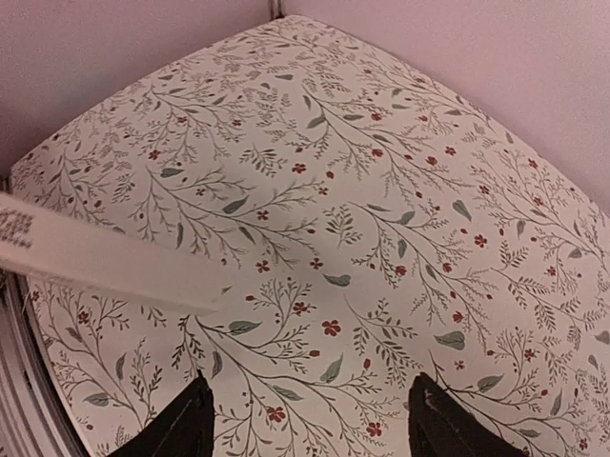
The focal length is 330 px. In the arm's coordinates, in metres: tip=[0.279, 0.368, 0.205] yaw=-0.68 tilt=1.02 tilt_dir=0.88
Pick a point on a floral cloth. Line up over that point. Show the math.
Floral cloth: pixel (395, 240)
Where the gripper would land: (308, 406)
Error right in the image ≈ 0.097 m
Error up in the image ≈ 0.166 m
Image right, in the arm's axes = (cos(yaw), sin(yaw)) = (cos(-0.68), sin(-0.68)) = (0.778, -0.629)
Image up, in the arm's axes = (-sin(yaw), cos(yaw)) = (0.629, 0.778)
Move = error right · image right + error up · image up = 0.097 · (0.778, -0.629) + 0.166 · (0.629, 0.778) = (0.180, 0.068) m
New position = tip + move = (0.279, 0.368) + (0.180, 0.068) = (0.459, 0.436) m
Length of the move = √(0.180² + 0.068²) = 0.192 m
Already lined up (within 0.02 m)? 0.192 ≥ 0.02, so no
